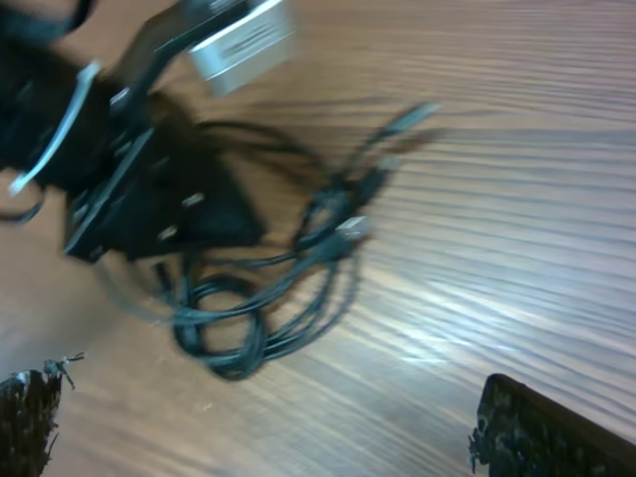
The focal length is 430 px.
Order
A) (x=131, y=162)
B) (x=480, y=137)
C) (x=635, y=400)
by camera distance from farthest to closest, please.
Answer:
(x=480, y=137) → (x=635, y=400) → (x=131, y=162)

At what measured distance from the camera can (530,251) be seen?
0.263 metres

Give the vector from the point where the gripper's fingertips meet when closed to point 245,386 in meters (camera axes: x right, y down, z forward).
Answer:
(-0.040, 0.068, 0.200)

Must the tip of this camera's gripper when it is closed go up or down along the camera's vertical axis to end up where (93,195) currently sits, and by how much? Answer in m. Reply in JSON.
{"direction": "up", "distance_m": 0.053}

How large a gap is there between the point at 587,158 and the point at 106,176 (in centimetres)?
26.3

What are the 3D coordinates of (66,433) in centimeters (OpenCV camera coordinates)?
(-20.5, 16.0, 33.0)

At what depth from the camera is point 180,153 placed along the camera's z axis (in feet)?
0.595

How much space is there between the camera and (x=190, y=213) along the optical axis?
0.204 meters

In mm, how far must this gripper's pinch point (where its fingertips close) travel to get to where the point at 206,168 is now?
129

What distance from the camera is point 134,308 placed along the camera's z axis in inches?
13.36

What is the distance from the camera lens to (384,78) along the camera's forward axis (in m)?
0.320

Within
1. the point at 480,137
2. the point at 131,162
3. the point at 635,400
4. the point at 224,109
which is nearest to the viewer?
the point at 131,162

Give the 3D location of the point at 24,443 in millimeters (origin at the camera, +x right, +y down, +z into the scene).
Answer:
(-57, 40, 77)

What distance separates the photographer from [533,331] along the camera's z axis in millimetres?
252

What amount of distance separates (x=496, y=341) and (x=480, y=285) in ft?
0.107

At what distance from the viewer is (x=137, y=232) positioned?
7.42 inches

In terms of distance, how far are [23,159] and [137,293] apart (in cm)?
20.5

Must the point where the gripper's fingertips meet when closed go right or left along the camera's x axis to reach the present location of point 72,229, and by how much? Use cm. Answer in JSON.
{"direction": "left", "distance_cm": 9.4}

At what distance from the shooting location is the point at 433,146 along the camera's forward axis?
0.296 m

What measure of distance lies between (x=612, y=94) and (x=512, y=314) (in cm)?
14.4

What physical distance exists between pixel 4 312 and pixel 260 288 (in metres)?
0.277

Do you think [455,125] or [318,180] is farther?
[318,180]

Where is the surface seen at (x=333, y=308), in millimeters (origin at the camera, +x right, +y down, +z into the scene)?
(9, 46, 290)

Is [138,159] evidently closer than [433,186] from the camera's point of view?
Yes

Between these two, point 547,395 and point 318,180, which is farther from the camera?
point 318,180

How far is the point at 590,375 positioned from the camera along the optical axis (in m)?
0.239

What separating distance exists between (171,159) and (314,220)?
0.473 feet
